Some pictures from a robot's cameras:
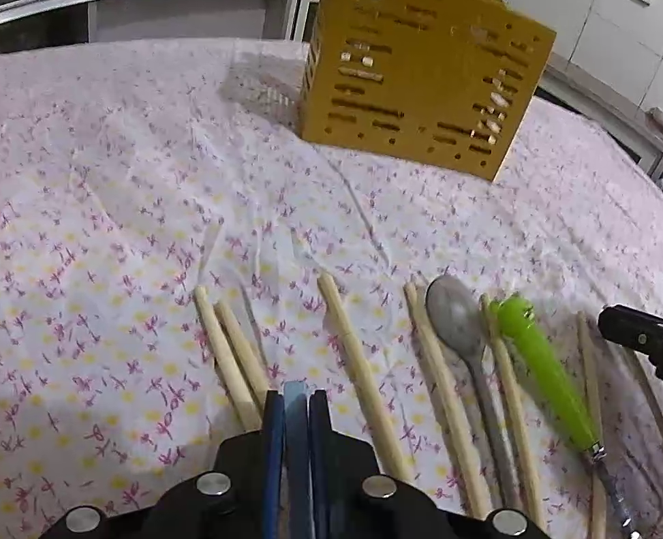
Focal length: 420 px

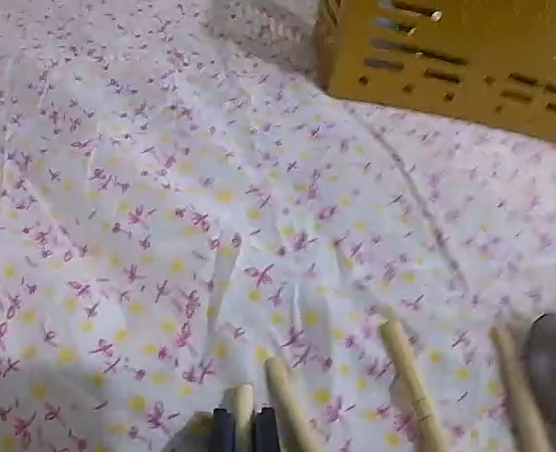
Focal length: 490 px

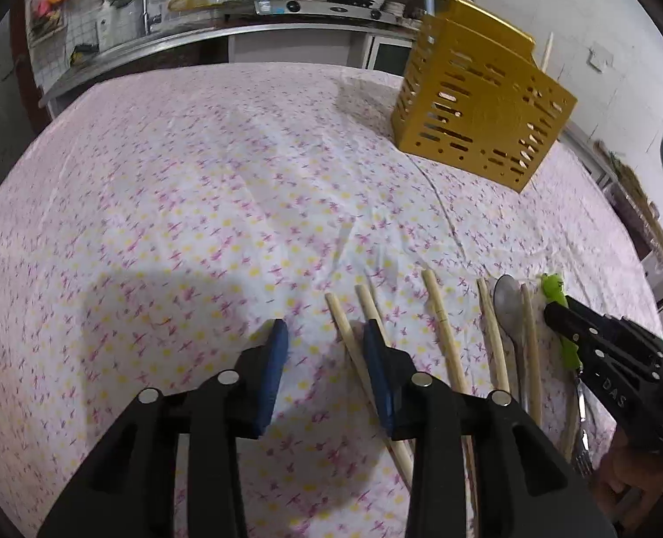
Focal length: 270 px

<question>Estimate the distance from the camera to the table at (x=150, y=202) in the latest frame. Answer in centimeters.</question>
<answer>~14.2 cm</answer>
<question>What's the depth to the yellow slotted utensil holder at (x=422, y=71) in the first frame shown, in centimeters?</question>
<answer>~24.5 cm</answer>
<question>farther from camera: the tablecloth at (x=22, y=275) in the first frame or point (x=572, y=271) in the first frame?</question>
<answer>point (x=572, y=271) in the first frame</answer>
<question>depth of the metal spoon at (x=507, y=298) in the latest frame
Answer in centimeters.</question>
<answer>~14.0 cm</answer>
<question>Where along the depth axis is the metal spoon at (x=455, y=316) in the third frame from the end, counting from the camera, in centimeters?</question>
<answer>~17.6 cm</answer>
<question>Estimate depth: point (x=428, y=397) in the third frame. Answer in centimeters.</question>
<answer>~6.7 cm</answer>
